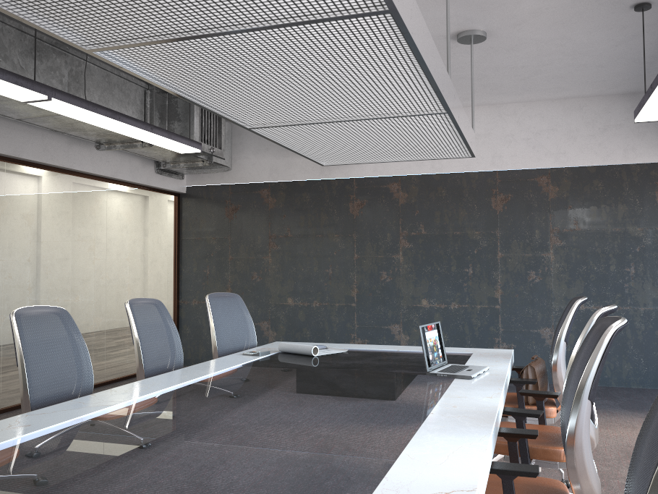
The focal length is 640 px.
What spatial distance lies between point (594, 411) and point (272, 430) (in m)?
1.90

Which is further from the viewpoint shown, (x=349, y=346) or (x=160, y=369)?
(x=349, y=346)

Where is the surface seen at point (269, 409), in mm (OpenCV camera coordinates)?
(-258, 703, 2782)

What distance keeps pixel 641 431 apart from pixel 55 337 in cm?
279

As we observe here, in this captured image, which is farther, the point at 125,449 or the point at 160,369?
the point at 160,369

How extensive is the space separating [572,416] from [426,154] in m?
3.40

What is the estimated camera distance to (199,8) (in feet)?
7.69

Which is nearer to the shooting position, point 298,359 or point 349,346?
point 298,359

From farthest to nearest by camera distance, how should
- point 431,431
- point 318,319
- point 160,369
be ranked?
1. point 318,319
2. point 160,369
3. point 431,431

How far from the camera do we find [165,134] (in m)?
5.42

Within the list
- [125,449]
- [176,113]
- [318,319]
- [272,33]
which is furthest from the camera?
[318,319]

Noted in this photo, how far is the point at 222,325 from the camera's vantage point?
5035 mm

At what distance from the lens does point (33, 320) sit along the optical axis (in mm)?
3254

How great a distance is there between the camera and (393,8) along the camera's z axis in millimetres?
2308

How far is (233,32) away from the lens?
253cm

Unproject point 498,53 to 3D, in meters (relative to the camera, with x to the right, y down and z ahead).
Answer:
(1.58, -1.80, 5.95)

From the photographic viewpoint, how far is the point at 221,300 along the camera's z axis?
5.15 m

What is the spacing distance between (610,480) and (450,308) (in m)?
3.89

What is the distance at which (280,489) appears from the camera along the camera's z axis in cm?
178

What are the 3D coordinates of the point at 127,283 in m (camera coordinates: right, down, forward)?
(-2.51, 0.46, 7.98)

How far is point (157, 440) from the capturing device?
229 centimetres

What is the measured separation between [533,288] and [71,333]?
5.67m

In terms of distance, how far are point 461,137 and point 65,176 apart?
4.47 metres
